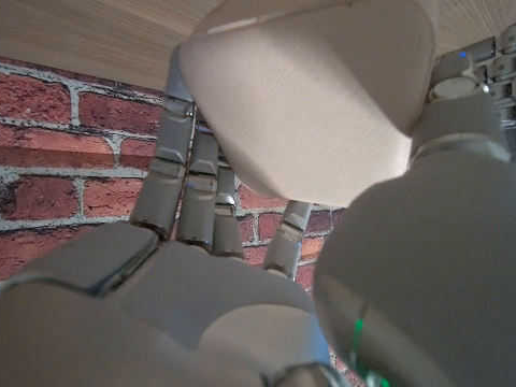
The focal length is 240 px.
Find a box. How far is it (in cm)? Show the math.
Location: (310, 97)
Edge pixels: (196, 103), (423, 103)
Size in the image = 423 - 196 = 227 px
True size: about 8.8 cm
Distance from the camera = focal length * true size / size in the image = 240 * 8.8 / 227 = 9.3 cm
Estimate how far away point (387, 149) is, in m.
0.091
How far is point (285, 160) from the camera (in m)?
0.115
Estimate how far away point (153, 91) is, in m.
0.445
